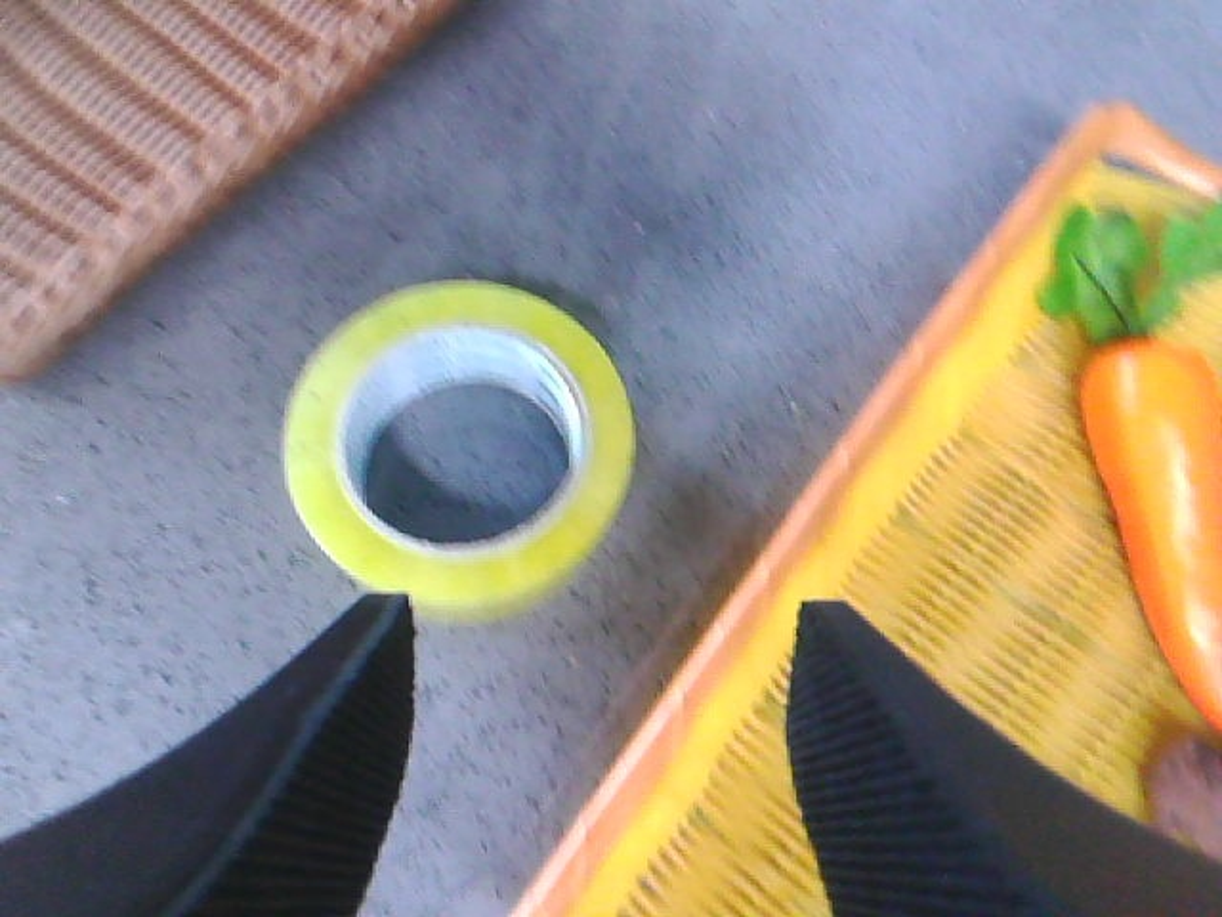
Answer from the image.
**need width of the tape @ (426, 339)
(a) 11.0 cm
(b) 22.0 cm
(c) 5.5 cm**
a

